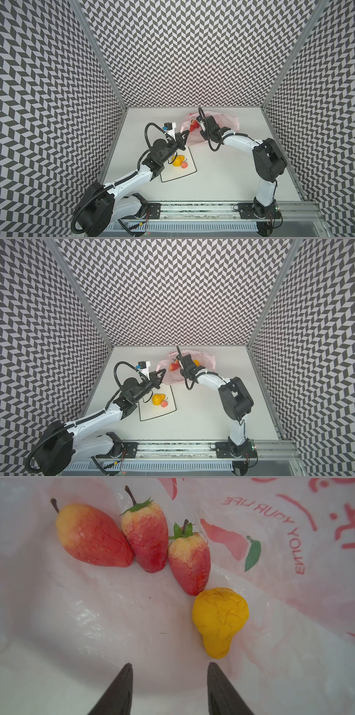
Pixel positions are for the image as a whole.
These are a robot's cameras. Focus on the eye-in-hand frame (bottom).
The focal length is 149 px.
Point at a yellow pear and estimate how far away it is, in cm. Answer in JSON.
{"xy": [219, 618], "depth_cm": 16.2}
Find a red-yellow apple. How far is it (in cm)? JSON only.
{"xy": [91, 539], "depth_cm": 13.8}
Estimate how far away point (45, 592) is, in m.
0.160
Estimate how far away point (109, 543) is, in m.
0.148
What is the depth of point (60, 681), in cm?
15.0
